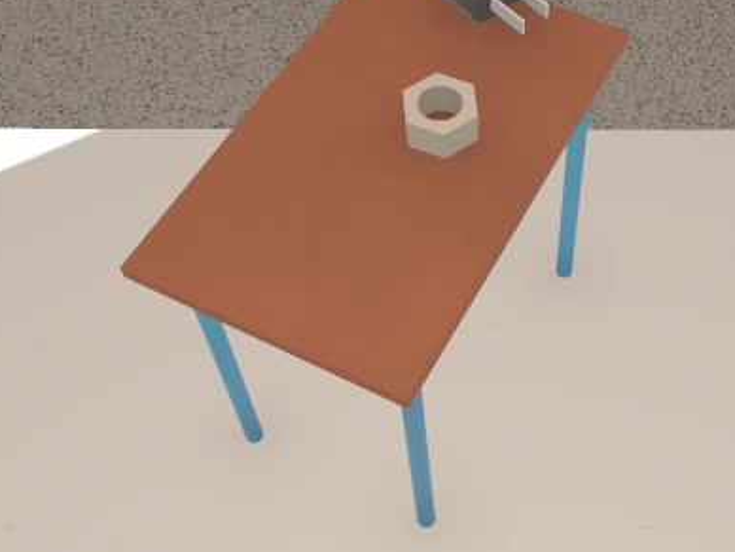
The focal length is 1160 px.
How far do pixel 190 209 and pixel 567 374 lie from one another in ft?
0.694

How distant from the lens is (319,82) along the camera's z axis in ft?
1.446

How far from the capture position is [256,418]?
0.523 m

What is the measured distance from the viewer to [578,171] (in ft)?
1.631

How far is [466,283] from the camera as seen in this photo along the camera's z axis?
1.269 ft

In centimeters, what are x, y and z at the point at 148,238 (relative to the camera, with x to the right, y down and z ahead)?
(-7.4, -1.3, 40.8)

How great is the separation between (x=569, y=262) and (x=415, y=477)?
0.151m

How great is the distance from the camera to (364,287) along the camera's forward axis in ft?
1.278

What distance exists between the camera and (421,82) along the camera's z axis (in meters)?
0.419

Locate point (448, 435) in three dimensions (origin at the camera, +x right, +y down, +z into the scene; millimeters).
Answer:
(37, 72, 529)

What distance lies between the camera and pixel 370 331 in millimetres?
380

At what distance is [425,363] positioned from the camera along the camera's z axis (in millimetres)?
372

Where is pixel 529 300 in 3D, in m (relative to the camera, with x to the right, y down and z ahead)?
(0.079, 0.012, 0.563)

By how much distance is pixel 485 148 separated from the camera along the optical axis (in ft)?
1.368
